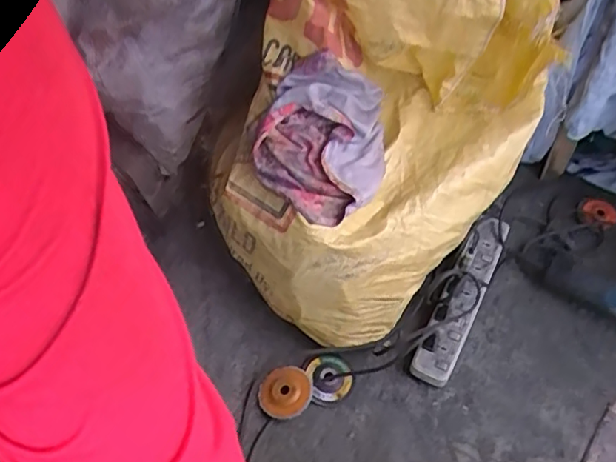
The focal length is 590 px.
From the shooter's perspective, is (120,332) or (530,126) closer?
(120,332)

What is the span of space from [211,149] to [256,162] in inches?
10.46

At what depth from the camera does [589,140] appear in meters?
1.163

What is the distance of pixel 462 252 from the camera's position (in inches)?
41.58

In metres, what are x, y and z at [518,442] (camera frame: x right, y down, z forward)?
(0.322, 0.323, 0.905)

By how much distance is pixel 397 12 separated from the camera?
0.864 meters

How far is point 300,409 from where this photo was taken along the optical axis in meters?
0.920

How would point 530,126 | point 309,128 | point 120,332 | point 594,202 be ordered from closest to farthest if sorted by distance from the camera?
1. point 120,332
2. point 309,128
3. point 530,126
4. point 594,202

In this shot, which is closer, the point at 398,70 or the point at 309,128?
the point at 309,128

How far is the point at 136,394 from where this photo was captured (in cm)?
23.6

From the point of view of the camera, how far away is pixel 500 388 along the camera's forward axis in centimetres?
96.6

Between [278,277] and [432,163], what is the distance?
0.313 metres

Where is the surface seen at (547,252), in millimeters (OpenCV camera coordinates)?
(445, 41, 1099)

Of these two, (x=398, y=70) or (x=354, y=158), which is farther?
(x=398, y=70)

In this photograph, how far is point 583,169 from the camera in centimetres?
125.2

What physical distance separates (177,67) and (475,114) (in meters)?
0.528

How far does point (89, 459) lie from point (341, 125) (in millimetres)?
727

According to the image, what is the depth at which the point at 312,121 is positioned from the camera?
897 mm

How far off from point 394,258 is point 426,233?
0.062m

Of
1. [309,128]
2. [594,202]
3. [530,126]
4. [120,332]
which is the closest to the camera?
[120,332]

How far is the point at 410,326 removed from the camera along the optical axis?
3.348 ft

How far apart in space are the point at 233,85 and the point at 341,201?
458mm

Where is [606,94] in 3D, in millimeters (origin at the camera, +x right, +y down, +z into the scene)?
(540, -247, 1071)
